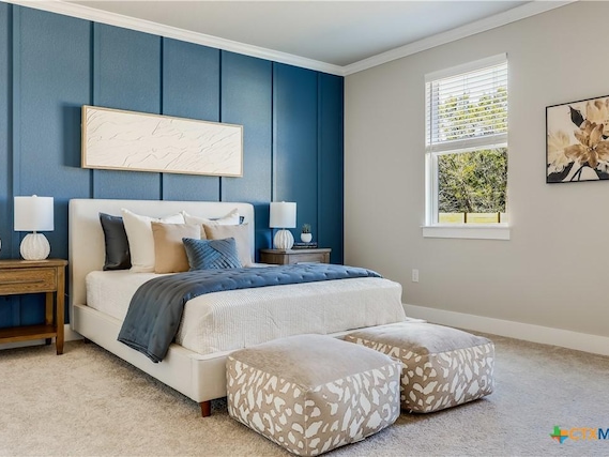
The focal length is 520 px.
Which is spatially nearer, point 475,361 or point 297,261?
point 475,361

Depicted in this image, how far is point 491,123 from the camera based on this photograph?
14.8 ft

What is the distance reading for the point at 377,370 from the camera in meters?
2.26

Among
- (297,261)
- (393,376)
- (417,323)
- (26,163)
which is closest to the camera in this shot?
(393,376)

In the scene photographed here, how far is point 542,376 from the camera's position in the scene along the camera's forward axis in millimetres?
3200

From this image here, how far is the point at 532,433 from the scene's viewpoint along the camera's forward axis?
2350 millimetres

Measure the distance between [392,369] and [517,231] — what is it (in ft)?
7.93

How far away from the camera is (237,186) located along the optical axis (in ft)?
16.7

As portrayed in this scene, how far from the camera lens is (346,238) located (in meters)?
5.91

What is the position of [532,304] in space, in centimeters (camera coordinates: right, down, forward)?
(181, 60, 417)

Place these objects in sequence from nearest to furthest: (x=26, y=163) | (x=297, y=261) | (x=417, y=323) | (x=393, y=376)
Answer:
(x=393, y=376) → (x=417, y=323) → (x=26, y=163) → (x=297, y=261)

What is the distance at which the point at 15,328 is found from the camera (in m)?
3.83

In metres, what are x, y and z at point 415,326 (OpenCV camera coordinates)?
(0.63, 0.55, 2.94)

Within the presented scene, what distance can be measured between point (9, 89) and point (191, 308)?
2.50 m

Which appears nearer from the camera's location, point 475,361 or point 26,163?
point 475,361

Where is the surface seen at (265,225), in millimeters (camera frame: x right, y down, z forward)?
(-394, -33, 5320)

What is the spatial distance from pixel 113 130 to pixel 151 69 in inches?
26.9

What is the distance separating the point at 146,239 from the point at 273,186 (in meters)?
1.78

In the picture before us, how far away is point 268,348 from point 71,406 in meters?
1.12

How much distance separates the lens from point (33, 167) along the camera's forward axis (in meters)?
3.96

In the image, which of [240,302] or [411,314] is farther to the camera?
[411,314]

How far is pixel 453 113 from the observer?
190 inches

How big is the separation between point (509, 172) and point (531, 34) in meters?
1.10
